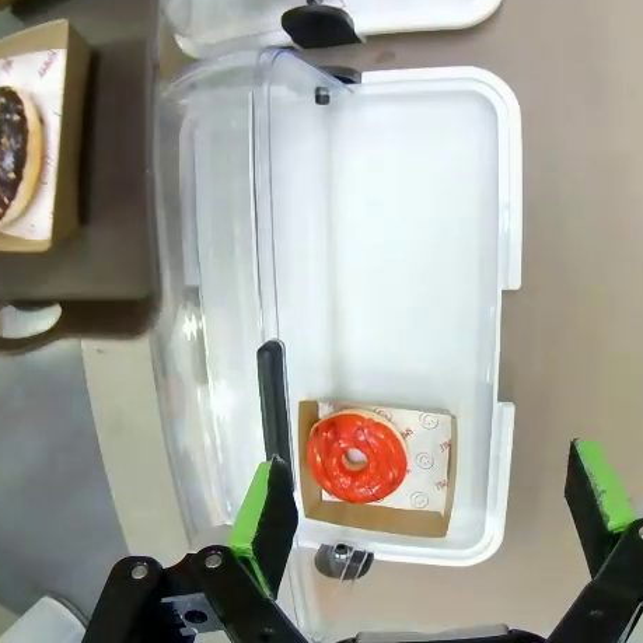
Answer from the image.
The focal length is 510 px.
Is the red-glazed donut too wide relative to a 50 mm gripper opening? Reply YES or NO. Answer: YES
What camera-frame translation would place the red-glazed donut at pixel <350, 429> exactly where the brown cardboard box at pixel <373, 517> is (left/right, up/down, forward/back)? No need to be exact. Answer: 19 mm to the right, 96 mm down, 26 mm forward
